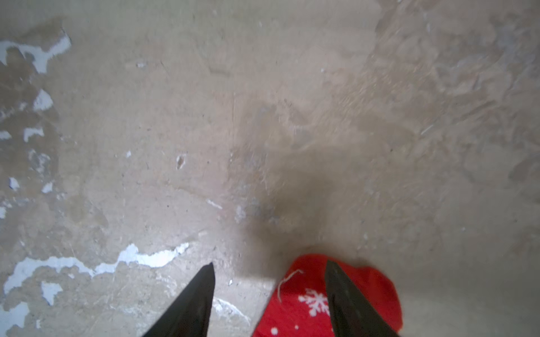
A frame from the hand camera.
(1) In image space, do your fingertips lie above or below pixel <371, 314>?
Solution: above
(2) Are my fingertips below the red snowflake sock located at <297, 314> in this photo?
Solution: no
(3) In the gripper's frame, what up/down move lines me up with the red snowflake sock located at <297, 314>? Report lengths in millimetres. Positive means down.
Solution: 48
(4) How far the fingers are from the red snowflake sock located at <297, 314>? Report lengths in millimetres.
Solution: 52
